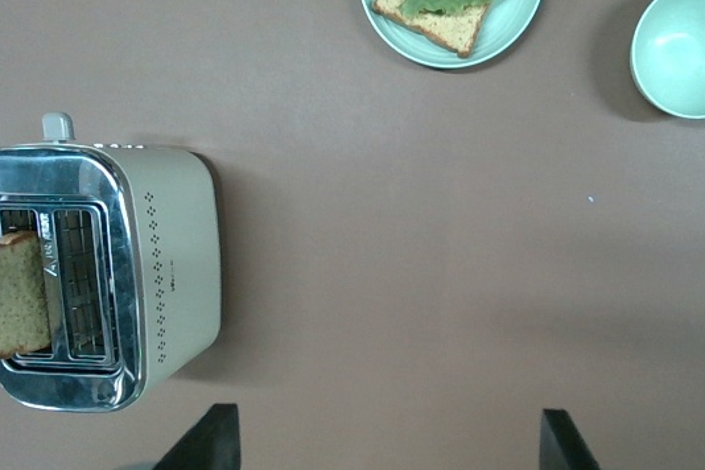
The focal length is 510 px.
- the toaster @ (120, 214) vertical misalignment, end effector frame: 6.2 cm up
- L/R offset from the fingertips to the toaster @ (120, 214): 25.9 cm left
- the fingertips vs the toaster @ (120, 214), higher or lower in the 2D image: lower
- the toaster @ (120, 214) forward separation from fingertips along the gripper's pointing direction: 29.5 cm
